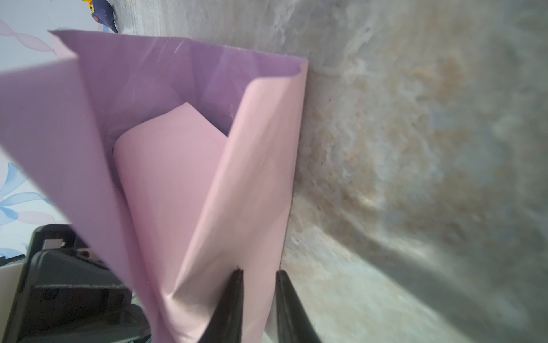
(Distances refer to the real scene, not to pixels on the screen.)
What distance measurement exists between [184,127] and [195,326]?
10.6 centimetres

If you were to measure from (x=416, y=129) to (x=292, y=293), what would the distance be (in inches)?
2.71

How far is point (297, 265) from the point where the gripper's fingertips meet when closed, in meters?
0.045

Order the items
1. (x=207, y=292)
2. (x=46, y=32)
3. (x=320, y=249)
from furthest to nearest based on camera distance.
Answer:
1. (x=46, y=32)
2. (x=320, y=249)
3. (x=207, y=292)

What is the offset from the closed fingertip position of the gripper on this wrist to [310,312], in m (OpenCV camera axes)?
(0.034, 0.042, 0.040)

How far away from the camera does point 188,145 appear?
0.125m

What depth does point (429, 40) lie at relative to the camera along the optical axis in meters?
0.054

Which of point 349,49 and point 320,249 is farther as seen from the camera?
point 320,249

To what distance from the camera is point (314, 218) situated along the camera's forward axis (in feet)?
0.350

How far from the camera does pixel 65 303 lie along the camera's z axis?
122mm

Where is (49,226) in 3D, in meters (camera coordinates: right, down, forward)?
(-0.162, 0.039, 0.146)

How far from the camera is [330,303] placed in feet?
0.383

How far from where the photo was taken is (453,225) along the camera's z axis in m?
0.060

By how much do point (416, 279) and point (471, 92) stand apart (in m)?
0.063

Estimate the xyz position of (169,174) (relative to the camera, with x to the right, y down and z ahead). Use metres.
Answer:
(-0.053, 0.002, 0.111)

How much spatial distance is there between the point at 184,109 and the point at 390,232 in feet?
0.470

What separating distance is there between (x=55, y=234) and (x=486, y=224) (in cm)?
23.7

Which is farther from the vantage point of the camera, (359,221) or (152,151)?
(152,151)

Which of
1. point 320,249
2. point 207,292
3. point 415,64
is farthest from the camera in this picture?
point 320,249

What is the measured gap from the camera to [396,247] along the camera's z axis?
0.076m

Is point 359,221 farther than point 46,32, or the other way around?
point 46,32

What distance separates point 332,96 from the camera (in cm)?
7.9

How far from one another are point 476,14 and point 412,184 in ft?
0.145

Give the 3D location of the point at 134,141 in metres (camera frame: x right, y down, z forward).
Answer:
(-0.083, -0.018, 0.126)

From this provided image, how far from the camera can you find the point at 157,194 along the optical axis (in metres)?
0.101

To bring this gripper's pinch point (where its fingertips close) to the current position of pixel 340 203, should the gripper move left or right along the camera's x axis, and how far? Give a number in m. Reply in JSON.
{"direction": "right", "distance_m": 0.036}

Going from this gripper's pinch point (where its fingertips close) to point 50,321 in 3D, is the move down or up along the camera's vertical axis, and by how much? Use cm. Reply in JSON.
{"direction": "down", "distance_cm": 3.4}
